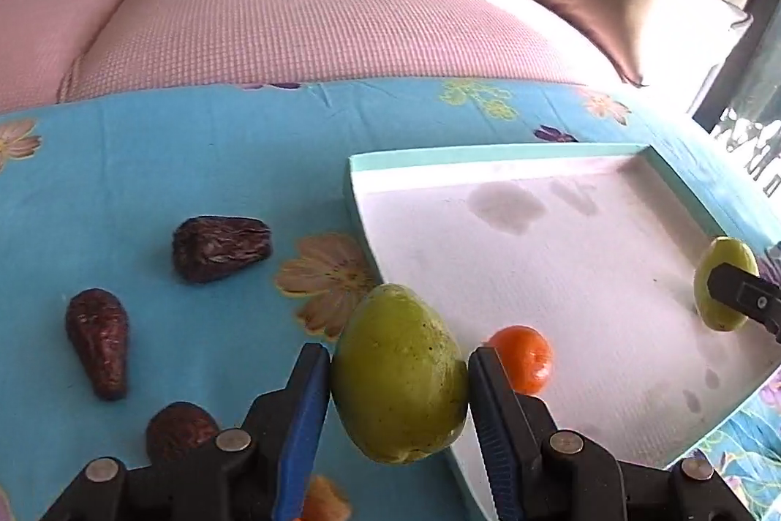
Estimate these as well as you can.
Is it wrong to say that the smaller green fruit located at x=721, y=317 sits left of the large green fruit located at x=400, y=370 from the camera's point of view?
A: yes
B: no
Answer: A
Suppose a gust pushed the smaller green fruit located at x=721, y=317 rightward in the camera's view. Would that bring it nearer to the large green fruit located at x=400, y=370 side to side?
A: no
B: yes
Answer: A
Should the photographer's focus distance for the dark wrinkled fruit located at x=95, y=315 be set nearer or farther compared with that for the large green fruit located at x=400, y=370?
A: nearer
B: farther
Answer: B
